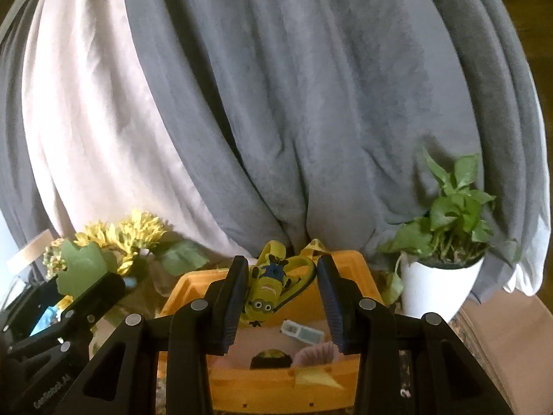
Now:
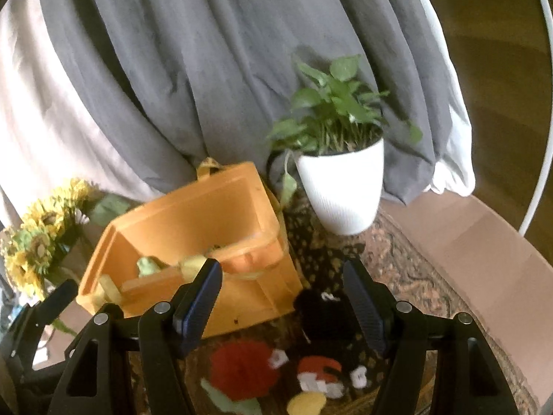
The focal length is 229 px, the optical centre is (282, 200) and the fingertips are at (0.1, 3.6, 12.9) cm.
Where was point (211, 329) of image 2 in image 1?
[283, 407]
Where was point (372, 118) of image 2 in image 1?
[488, 235]
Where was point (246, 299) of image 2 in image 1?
[325, 384]
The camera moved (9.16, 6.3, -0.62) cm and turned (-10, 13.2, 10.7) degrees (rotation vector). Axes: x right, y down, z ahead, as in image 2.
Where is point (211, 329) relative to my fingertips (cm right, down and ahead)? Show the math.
In image 1: (283, 407)
Lens distortion: too large to triangulate
Depth ≈ 26.9 cm
Right of the camera ≈ -9.9 cm
Down from the camera ≈ 17.7 cm
Offset = (right, down, depth) - fingertips = (-9.9, 17.7, 26.9) - (0.1, 3.6, 12.9) = (-10.0, 14.1, 14.0) cm
Is that point where the fingertips would close? no
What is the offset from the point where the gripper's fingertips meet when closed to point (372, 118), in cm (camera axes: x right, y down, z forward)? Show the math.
In image 1: (488, 235)
Lens distortion: too large to triangulate
Depth ≈ 26.6 cm
Right of the camera ≈ 11.7 cm
Down from the camera ≈ -10.7 cm
Offset = (right, down, depth) - fingertips = (11.7, -10.7, 26.6) - (0.1, 3.6, 12.9) = (11.6, -14.3, 13.7) cm
Is that point where the fingertips would close? no
